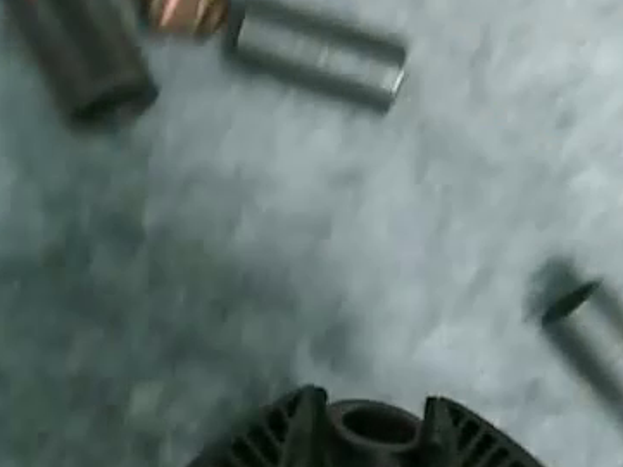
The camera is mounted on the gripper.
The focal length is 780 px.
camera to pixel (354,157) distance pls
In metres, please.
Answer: Maybe 0.169 m.
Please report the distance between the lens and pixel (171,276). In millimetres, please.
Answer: About 152 mm from the camera.
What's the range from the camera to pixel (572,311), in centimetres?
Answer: Roughly 15.4 cm.
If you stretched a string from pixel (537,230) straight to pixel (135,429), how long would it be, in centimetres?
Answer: It's about 9.5 cm.
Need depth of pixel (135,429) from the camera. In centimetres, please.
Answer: About 14.2 cm.
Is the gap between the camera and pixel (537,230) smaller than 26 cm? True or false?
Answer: True.
